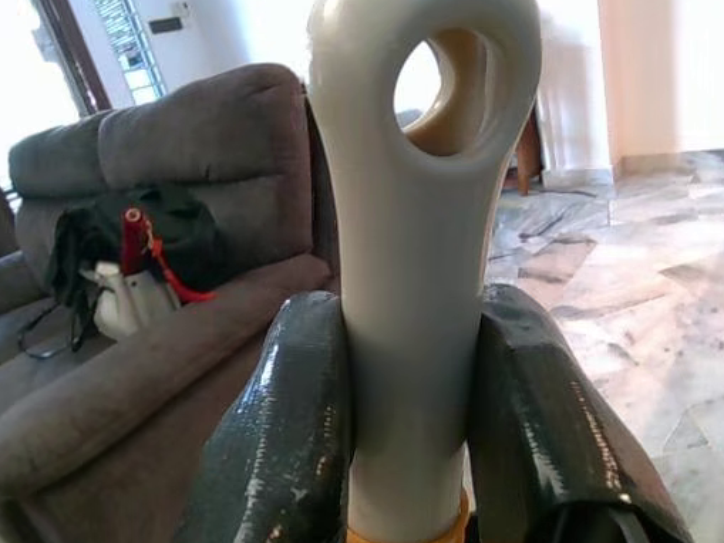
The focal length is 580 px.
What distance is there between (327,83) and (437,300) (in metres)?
0.03

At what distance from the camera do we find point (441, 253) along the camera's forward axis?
71 millimetres

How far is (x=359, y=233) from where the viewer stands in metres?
0.08

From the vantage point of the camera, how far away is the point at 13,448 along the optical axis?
751mm

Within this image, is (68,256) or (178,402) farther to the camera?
(68,256)

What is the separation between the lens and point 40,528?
80.7cm

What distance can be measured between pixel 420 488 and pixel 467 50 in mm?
65

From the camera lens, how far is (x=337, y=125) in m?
0.07

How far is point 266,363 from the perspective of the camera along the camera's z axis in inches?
3.25

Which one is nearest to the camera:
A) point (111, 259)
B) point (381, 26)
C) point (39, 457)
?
point (381, 26)

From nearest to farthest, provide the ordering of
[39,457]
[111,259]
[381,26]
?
[381,26] → [39,457] → [111,259]

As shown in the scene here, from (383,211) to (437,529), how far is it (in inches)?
2.22

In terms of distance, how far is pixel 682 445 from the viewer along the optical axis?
1040 mm

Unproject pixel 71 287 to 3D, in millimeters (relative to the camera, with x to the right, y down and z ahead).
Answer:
(-572, 33, 1132)

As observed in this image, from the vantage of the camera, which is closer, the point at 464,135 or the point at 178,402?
the point at 464,135

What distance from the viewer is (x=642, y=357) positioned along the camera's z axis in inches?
51.32

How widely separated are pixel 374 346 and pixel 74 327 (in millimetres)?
1176

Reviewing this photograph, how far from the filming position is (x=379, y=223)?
2.90 inches

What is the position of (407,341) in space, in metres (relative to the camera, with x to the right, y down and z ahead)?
(0.006, 0.010, 0.078)

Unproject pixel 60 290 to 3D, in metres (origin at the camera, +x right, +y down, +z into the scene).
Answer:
(-0.609, 0.040, 1.160)

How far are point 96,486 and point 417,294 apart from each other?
838 millimetres

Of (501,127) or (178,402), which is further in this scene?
(178,402)

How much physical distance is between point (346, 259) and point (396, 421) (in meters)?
0.03
